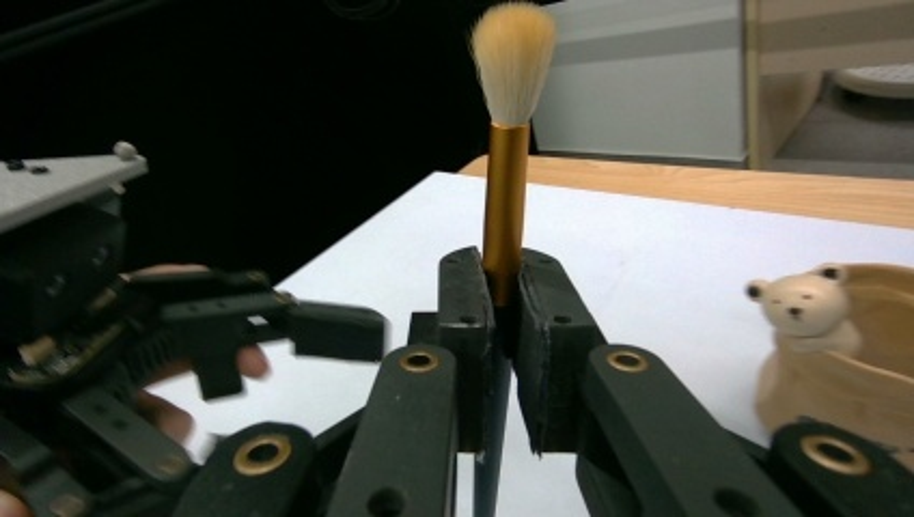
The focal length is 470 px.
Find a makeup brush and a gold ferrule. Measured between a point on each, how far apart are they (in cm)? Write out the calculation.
Makeup brush: at (511, 42), depth ≈ 7.9 cm
Gold ferrule: at (509, 138), depth ≈ 8.8 cm
Offset across the image ≈ 1.4 cm
Depth offset = 8.8 - 7.9 = 0.9 cm
Straight-line distance = √(offset across the image² + depth offset²) = √(1.4² + 0.9²) = 1.7 cm
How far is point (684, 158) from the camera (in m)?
1.530
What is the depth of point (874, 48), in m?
1.080
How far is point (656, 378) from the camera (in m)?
0.066
